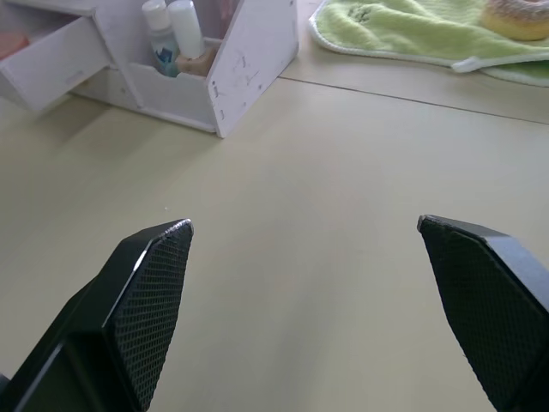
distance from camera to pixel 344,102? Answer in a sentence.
The distance between the lens and pixel 344,102 is 37.2 centimeters.

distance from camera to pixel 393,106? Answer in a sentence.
The distance between the lens and pixel 393,106 is 36.0 centimeters.

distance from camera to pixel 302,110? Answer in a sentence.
The distance between the lens and pixel 302,110 is 37.0 centimeters.

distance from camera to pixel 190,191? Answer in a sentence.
The distance between the lens and pixel 190,191 is 31.2 centimeters.

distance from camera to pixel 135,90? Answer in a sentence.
The distance between the lens and pixel 135,90 is 37.1 centimeters.

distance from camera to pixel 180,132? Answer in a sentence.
The distance between the lens and pixel 180,132 is 36.8 centimeters.

